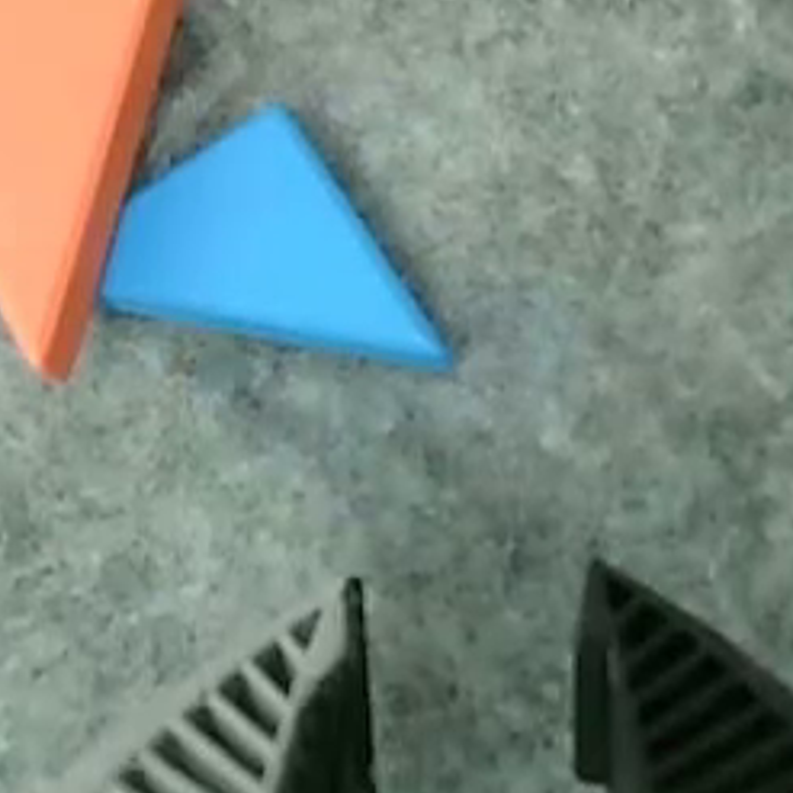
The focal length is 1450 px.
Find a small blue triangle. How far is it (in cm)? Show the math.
Pixel: (264, 242)
Edge pixels: (273, 338), (310, 142)
Size in the image = √((310 - 273)² + (338 - 142)²) = 199 px
Real size ≈ 2.1 cm
Distance from the camera = focal length · real size / size in the image = 1450 · 2.1 / 199 = 15.3 cm
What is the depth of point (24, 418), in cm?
15.7
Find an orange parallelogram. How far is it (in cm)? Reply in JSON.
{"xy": [33, 24], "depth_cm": 14.7}
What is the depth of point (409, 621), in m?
0.149
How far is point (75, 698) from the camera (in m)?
0.149
